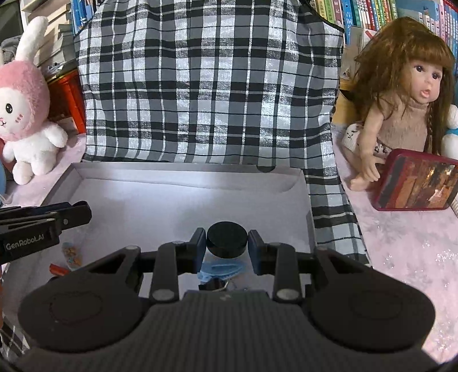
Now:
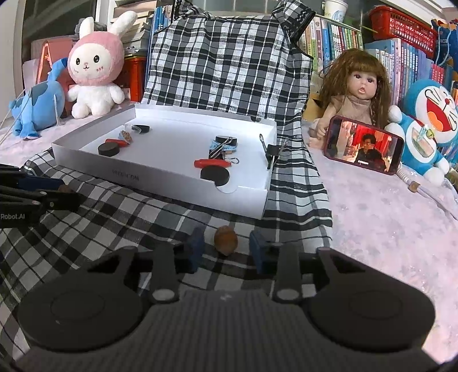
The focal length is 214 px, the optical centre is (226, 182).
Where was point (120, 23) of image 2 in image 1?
[26, 39]
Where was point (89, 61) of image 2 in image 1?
[3, 115]
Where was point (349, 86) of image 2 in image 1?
[407, 84]
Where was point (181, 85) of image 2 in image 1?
[131, 105]
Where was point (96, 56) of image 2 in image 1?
[8, 105]
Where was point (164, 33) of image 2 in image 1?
[87, 31]
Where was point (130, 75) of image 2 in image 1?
[67, 100]
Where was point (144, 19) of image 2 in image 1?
[63, 17]
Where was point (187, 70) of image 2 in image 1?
[134, 80]
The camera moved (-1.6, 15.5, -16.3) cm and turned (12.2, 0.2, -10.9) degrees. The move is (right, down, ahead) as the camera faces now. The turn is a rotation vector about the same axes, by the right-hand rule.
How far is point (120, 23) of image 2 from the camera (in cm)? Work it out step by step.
Match in image 1: (26, 39)
Lens distortion: too large to triangulate
Estimated depth ~ 37.9 cm
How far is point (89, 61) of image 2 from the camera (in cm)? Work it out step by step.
Match in image 1: (3, 115)
Lens distortion: too large to triangulate
Estimated depth ~ 37.6 cm
